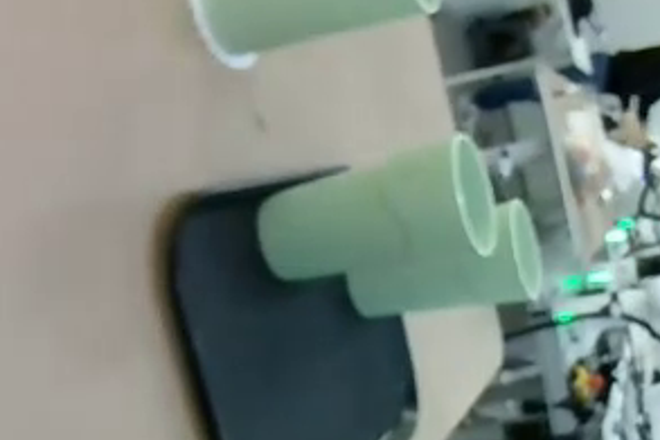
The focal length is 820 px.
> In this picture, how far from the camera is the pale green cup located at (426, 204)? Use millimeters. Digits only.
541
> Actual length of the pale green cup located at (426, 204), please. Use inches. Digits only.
6.8
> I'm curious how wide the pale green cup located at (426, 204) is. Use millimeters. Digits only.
66
